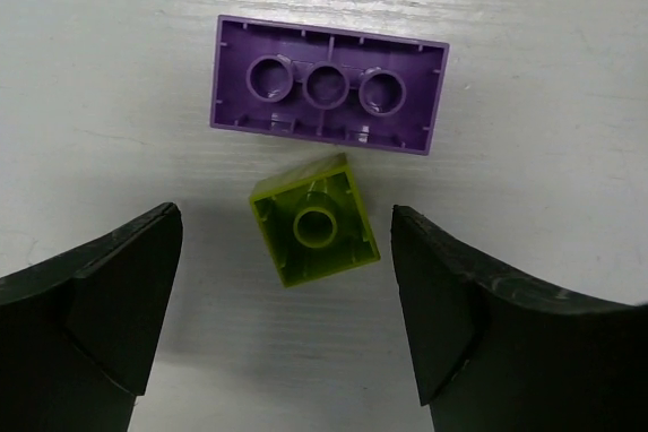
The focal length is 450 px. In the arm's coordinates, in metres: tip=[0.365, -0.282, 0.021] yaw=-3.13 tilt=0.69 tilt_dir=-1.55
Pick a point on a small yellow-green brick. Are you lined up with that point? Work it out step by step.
Small yellow-green brick: pixel (314, 235)
Going straight down, the gripper lands at: (284, 214)
Offset right in the image ≈ 0.011 m
Offset up in the image ≈ -0.003 m
Image right, in the arm's axes = (cos(yaw), sin(yaw)) = (cos(-3.13), sin(-3.13)) = (-1.000, -0.012)
Image up, in the arm's axes = (-sin(yaw), cos(yaw)) = (0.012, -1.000)
Move = offset right * image right + offset up * image up = 0.011 * (-1.000, -0.012) + (-0.003) * (0.012, -1.000) = (-0.011, 0.003) m
New position = tip + move = (0.365, -0.282) + (-0.011, 0.003) = (0.354, -0.279) m
Distance to move = sqrt((-0.011)^2 + 0.003^2) = 0.011 m
Lined up (within 0.02 m)? 0.011 < 0.02, so yes
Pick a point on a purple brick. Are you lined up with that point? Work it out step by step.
Purple brick: pixel (328, 101)
Going straight down, the gripper lands at: (284, 214)
Offset right in the image ≈ 0.014 m
Offset up in the image ≈ 0.039 m
Image right, in the arm's axes = (cos(yaw), sin(yaw)) = (cos(-3.13), sin(-3.13)) = (-1.000, -0.012)
Image up, in the arm's axes = (-sin(yaw), cos(yaw)) = (0.012, -1.000)
Move = offset right * image right + offset up * image up = 0.014 * (-1.000, -0.012) + 0.039 * (0.012, -1.000) = (-0.014, -0.039) m
New position = tip + move = (0.365, -0.282) + (-0.014, -0.039) = (0.351, -0.321) m
Distance to move = sqrt((-0.014)^2 + (-0.039)^2) = 0.041 m
Lined up (within 0.02 m)? 0.041 >= 0.02, so no
